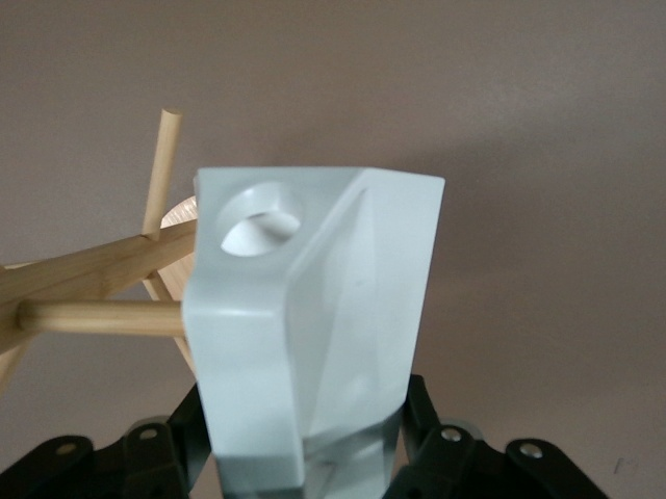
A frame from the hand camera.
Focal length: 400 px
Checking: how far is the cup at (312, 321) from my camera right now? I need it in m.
0.101 meters
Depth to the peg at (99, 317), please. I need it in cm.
11.3 centimeters
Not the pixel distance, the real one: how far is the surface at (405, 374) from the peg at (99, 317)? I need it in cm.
9.9 centimeters
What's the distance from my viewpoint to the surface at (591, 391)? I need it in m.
0.422 meters
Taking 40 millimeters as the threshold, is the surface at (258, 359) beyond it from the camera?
Yes
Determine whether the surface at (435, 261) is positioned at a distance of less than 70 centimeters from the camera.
Yes
